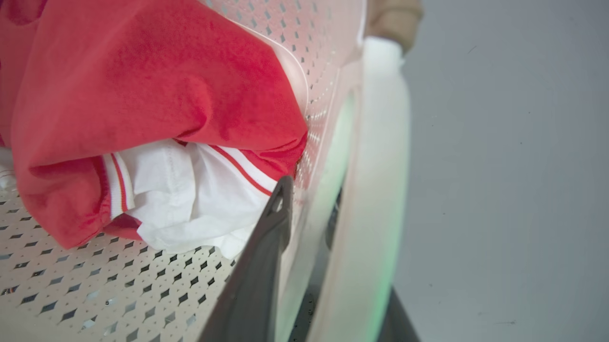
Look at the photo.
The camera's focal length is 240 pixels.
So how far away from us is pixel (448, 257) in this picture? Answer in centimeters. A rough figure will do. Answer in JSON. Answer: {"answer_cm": 26}
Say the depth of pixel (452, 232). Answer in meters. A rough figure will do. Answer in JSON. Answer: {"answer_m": 0.26}
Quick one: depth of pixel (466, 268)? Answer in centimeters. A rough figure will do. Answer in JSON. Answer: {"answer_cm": 26}
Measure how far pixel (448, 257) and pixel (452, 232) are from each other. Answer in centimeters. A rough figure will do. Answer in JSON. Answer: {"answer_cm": 3}
